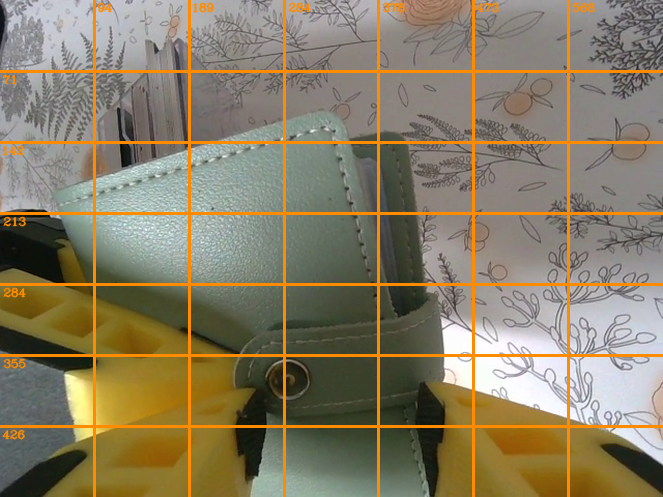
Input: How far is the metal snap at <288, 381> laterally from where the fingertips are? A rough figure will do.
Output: Left 1 cm.
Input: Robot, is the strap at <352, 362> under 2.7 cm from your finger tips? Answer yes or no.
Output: Yes.
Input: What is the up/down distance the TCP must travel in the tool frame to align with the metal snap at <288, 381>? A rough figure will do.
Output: Up 1 cm.
